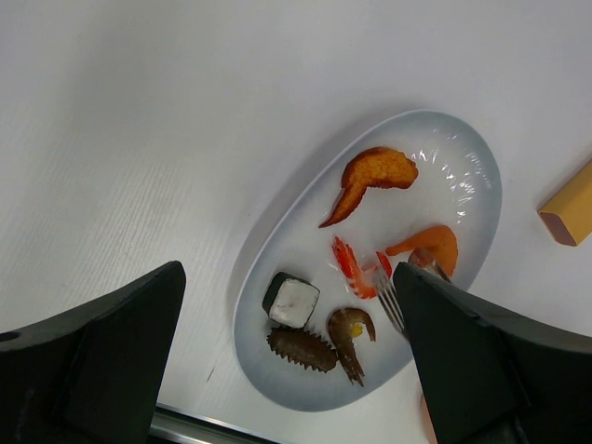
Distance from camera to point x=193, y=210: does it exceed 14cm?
yes
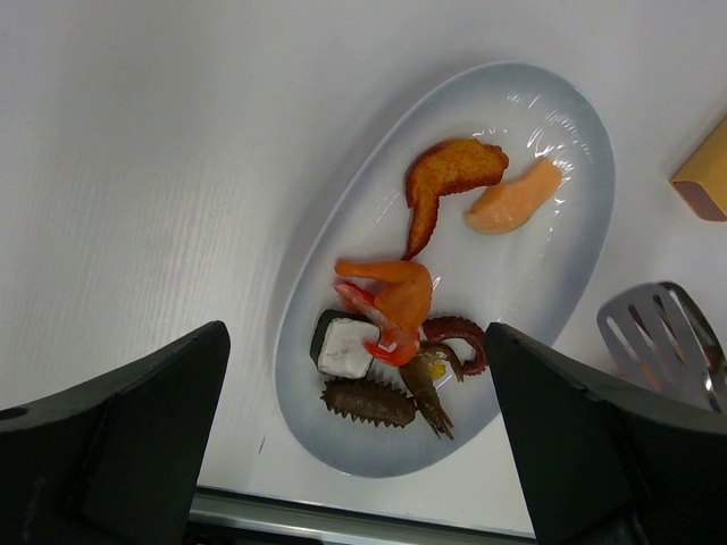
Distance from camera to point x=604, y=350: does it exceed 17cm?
yes
